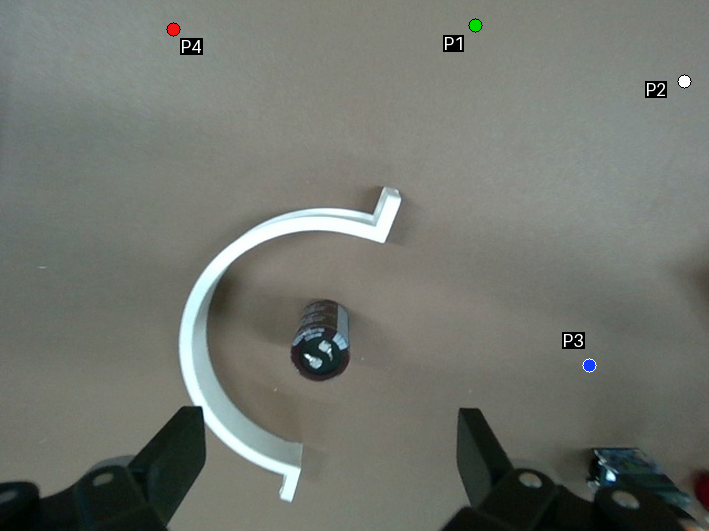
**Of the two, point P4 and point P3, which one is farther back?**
point P3

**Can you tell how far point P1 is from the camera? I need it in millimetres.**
221 millimeters

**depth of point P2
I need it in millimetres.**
230 millimeters

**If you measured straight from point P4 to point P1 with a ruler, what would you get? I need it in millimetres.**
156 millimeters

